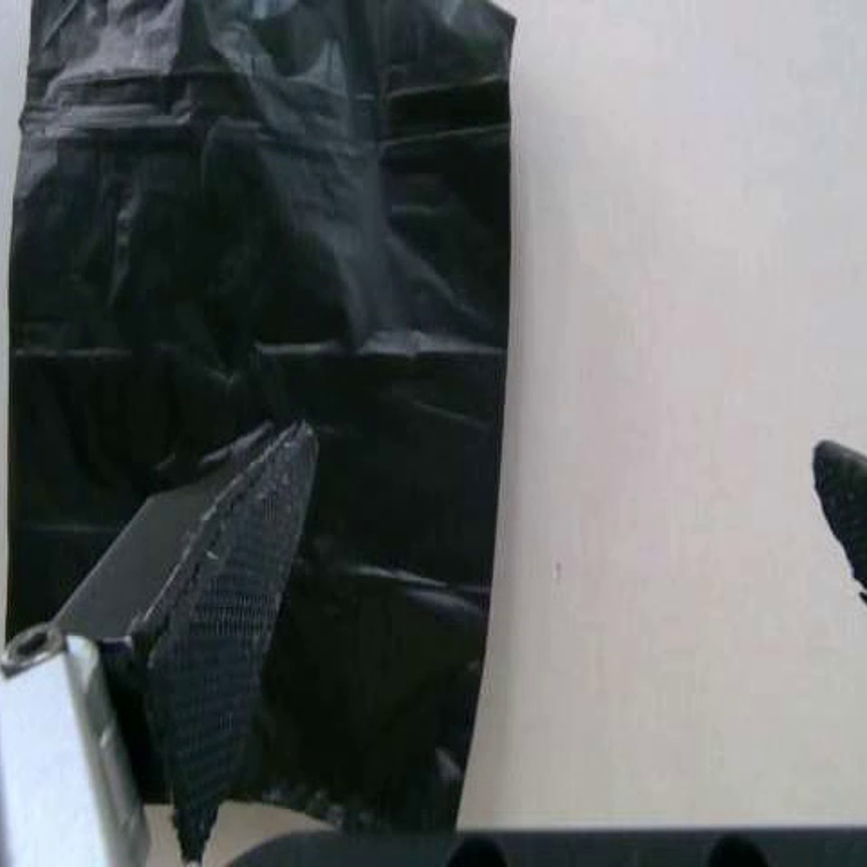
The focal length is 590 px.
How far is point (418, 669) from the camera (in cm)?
38.9
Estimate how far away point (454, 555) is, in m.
0.381
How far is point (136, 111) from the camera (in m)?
0.366
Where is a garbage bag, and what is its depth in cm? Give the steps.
Location: (262, 221)
Edges: (11, 408), (501, 415)
Apparent span = sqrt((501 - 11)^2 + (415 - 408)^2) = 490 px
True span: about 32.6 cm
Distance = focal length * true span / apparent span = 590 * 32.6 / 490 = 39.3 cm
